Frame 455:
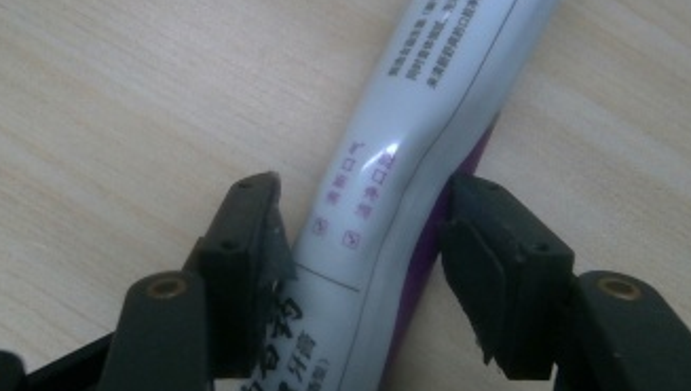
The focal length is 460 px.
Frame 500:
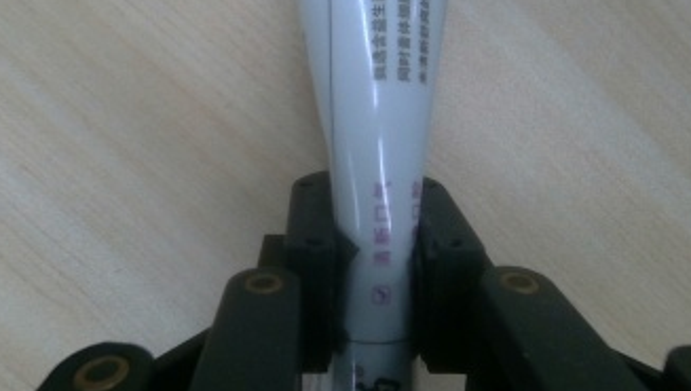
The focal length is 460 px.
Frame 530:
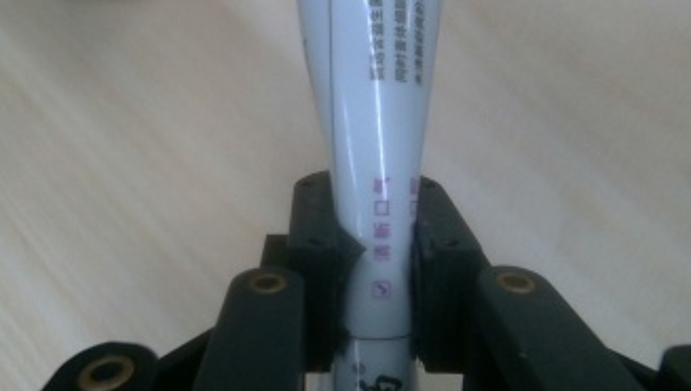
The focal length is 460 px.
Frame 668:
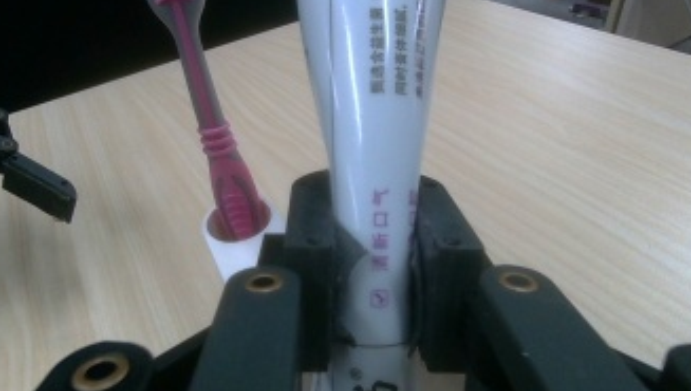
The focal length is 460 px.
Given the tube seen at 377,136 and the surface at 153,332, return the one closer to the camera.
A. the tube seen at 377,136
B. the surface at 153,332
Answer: A
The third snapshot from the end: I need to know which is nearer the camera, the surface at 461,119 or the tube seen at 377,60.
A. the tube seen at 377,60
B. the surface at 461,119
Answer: A
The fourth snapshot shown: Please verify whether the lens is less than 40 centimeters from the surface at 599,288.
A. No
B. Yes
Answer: B
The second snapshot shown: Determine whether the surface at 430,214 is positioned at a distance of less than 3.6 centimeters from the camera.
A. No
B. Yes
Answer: A
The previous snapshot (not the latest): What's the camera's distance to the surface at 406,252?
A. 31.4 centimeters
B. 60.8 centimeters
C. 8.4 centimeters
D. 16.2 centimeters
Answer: C
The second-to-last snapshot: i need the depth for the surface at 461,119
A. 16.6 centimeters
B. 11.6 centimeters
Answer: A
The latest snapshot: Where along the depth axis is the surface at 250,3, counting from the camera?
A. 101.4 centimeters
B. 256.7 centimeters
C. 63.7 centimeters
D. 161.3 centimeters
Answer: C
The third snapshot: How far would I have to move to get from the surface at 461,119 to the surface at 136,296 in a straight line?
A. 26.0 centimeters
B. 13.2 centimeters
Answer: B
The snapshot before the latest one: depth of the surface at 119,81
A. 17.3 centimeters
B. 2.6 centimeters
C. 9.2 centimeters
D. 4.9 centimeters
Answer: A
